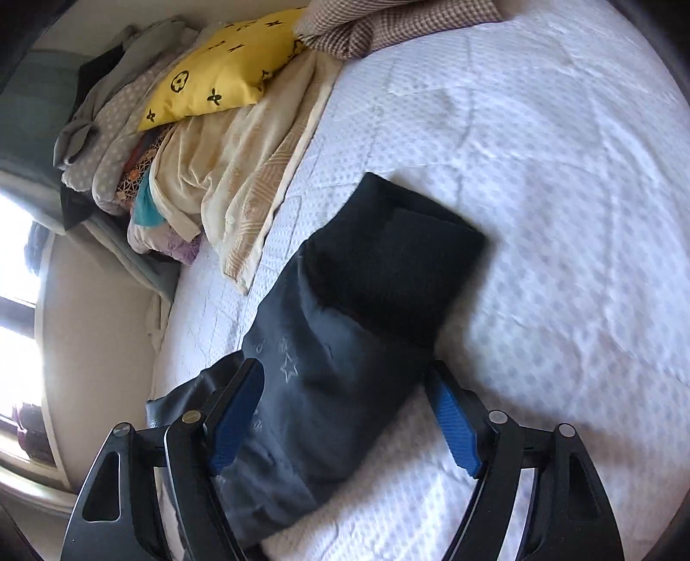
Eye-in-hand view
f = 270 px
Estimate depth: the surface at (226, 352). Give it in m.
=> 0.303
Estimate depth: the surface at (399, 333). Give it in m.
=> 0.108
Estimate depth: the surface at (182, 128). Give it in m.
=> 0.321
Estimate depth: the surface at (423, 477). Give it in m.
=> 0.100
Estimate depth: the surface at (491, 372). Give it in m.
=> 0.093
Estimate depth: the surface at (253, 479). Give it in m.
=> 0.139
